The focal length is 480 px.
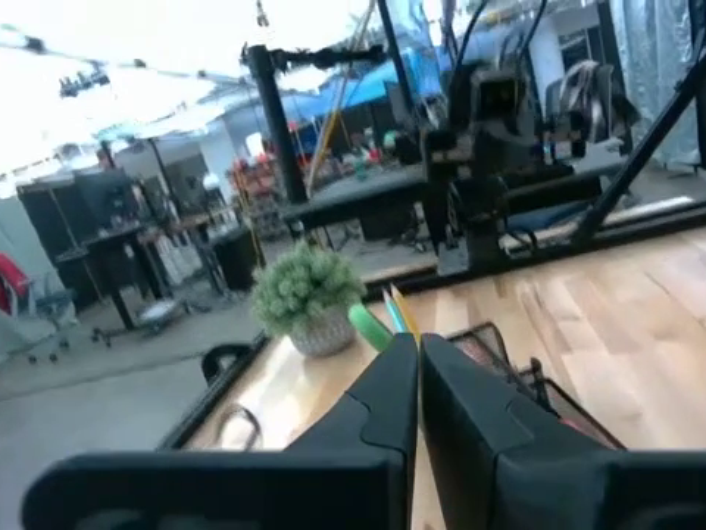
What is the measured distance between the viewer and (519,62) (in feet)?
1.61

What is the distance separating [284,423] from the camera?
1.412 ft

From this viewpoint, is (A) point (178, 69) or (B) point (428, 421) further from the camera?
(A) point (178, 69)

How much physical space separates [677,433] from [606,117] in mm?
2001

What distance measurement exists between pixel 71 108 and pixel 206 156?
120.2 centimetres

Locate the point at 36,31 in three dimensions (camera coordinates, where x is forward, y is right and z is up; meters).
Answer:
(3.927, -2.548, 1.876)

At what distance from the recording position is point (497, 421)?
6.4 cm

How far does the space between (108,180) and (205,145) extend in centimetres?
90.8

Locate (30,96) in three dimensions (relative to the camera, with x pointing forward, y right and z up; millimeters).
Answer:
(4160, -2751, 1436)

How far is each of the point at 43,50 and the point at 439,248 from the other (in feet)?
15.08

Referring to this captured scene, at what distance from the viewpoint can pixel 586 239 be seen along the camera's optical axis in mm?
602

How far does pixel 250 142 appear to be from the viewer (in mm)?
4390

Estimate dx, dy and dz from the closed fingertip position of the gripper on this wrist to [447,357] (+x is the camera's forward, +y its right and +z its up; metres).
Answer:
(-0.019, 0.003, 0.003)

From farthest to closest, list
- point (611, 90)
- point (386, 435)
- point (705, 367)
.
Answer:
point (611, 90) > point (705, 367) > point (386, 435)

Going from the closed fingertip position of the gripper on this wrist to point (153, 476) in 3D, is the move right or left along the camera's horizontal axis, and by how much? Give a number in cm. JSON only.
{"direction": "left", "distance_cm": 3.0}

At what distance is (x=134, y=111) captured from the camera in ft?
14.25

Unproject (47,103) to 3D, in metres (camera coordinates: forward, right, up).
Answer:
(4.206, -2.633, 1.390)

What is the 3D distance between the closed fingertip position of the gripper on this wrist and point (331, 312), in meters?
0.47

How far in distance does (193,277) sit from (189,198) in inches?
28.88

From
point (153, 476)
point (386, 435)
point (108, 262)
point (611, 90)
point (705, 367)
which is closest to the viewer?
point (153, 476)

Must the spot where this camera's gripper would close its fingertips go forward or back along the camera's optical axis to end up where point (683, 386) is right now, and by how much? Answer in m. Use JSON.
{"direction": "forward", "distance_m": 0.196}

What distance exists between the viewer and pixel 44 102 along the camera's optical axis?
419.8 cm

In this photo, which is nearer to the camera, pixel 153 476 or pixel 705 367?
pixel 153 476

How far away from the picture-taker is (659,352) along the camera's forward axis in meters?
0.34

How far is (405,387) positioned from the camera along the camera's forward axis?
7.6 centimetres

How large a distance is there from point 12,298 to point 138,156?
1632mm

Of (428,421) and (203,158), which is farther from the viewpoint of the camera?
(203,158)
